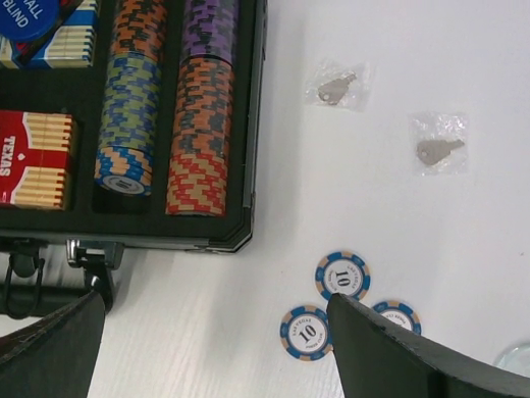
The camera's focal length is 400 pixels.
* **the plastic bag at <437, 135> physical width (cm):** 4.2
